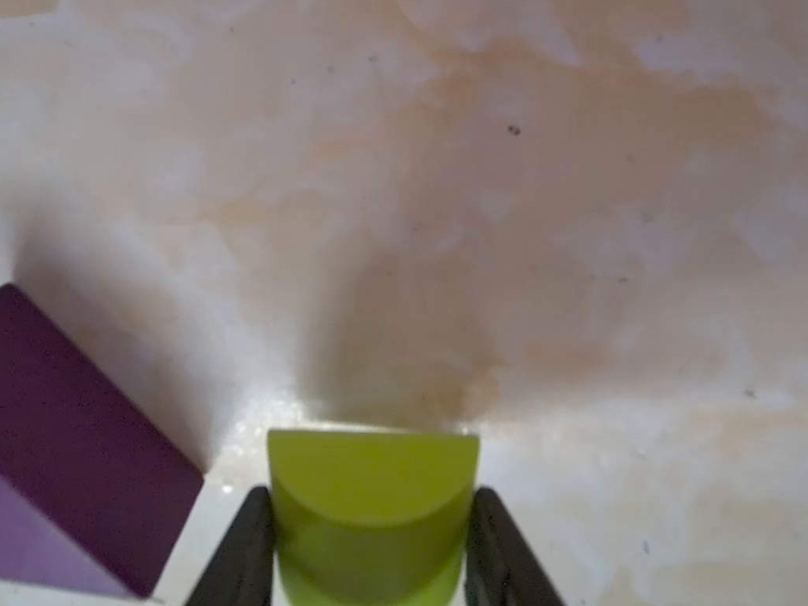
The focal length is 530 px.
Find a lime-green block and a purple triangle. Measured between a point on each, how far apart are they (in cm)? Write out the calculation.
Lime-green block: at (370, 492), depth ≈ 8.0 cm
Purple triangle: at (57, 492), depth ≈ 9.0 cm
Gap in the image plane ≈ 5.3 cm
Depth gap = 9.0 − 8.0 = 1.0 cm
Total distance = √(gap in the image plane² + depth gap²) = √(5.3² + 1.0²) = 5.4 cm
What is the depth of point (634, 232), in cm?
9.5
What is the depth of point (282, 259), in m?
0.102
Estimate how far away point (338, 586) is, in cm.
8.0
